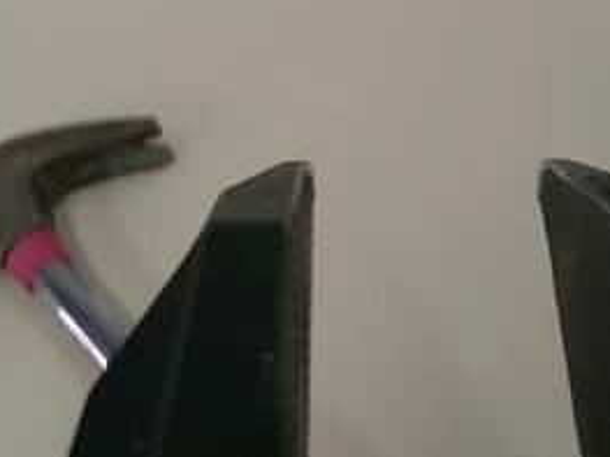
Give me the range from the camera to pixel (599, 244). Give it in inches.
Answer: 3.1 inches
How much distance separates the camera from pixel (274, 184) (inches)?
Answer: 3.5 inches
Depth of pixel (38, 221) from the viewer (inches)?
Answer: 7.8 inches
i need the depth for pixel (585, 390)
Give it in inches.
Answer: 3.3 inches
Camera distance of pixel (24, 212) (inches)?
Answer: 7.8 inches
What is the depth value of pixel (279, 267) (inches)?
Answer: 2.9 inches
